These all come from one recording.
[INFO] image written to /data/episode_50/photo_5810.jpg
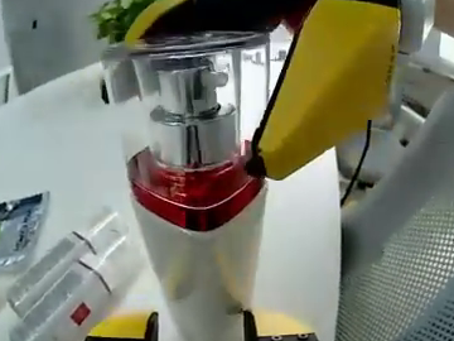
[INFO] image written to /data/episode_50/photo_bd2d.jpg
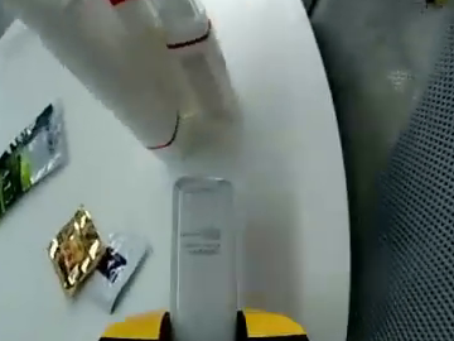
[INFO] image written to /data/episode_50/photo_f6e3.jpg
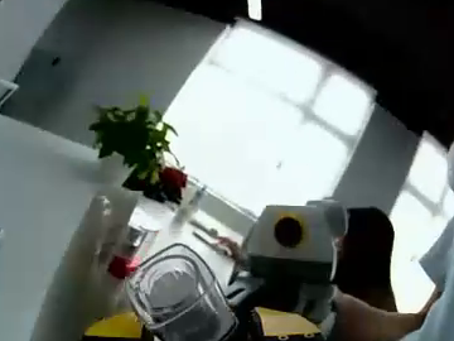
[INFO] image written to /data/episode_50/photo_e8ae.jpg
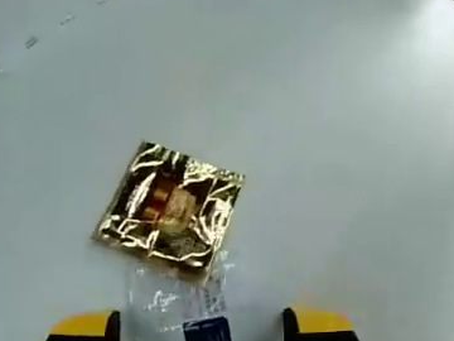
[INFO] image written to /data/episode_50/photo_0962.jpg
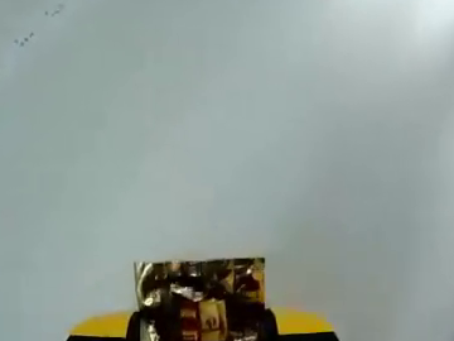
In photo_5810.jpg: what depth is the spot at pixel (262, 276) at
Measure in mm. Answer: 191mm
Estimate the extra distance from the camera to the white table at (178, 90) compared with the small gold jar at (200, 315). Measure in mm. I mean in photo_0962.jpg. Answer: 54mm
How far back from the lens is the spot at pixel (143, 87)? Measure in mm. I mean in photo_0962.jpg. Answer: 157mm
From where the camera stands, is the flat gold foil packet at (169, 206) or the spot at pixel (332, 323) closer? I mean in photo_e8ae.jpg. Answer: the spot at pixel (332, 323)
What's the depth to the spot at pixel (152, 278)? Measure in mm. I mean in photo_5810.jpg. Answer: 188mm
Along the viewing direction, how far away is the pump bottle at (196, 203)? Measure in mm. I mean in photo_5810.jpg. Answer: 77mm
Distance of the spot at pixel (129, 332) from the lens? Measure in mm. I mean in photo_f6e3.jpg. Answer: 78mm
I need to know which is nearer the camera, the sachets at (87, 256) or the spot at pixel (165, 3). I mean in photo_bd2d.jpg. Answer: the spot at pixel (165, 3)
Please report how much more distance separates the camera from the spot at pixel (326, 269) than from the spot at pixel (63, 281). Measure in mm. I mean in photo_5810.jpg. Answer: 45mm
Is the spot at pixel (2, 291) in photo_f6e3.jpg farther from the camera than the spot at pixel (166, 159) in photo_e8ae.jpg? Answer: yep
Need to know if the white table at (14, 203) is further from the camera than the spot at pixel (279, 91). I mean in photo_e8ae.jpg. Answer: nope
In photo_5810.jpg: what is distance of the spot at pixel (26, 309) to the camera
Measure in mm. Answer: 127mm
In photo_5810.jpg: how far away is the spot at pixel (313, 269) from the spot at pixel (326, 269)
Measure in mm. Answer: 11mm
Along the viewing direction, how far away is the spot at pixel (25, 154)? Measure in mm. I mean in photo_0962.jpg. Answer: 138mm
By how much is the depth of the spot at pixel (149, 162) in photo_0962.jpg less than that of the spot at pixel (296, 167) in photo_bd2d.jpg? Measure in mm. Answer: 45mm
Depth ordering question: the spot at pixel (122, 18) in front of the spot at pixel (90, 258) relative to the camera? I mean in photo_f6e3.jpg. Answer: nope
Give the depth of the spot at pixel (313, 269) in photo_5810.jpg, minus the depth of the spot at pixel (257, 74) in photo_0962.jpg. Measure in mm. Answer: 28mm
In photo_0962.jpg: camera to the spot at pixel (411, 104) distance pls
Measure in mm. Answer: 174mm
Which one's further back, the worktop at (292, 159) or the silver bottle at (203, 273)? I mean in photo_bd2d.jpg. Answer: the worktop
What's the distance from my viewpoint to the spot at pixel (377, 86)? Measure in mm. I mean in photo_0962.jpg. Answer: 175mm
